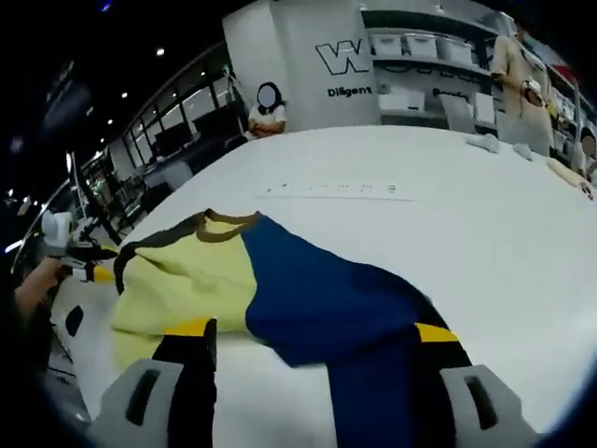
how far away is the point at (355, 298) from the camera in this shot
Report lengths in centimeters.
16.5 cm.
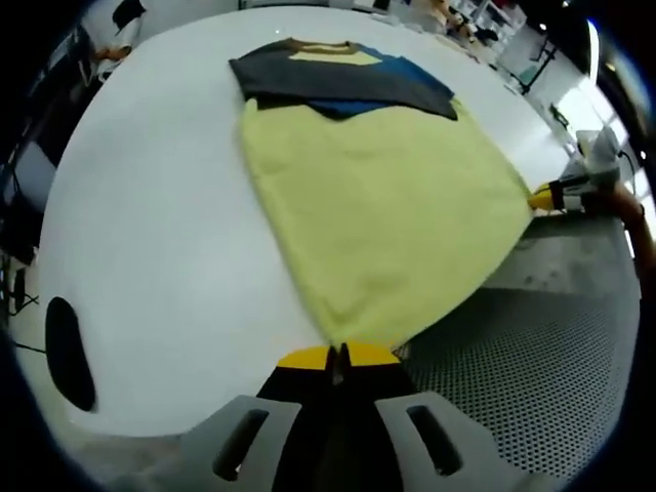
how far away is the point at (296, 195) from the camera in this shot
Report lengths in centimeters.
15.2 cm.
